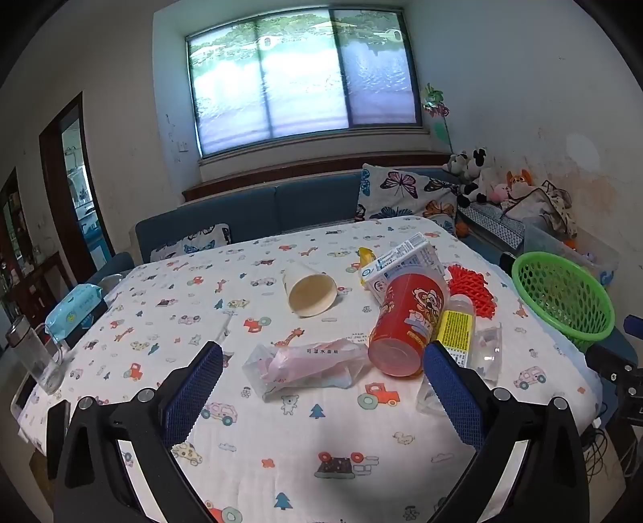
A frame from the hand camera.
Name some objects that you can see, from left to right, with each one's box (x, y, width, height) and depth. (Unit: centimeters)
- butterfly print pillow: [150, 224, 81, 38]; 134.4 cm
- pink plastic package: [242, 339, 128, 62]; 22.0 cm
- beige paper cup: [283, 262, 54, 55]; 36.8 cm
- butterfly print pillow: [355, 164, 102, 68]; 125.3 cm
- white toothpaste box: [361, 233, 84, 72]; 31.3 cm
- red cylindrical can: [368, 274, 76, 103]; 24.0 cm
- clear bottle yellow label: [436, 310, 37, 57]; 22.7 cm
- red foam net: [448, 265, 48, 54]; 30.8 cm
- panda plush toy: [459, 147, 32, 37]; 109.4 cm

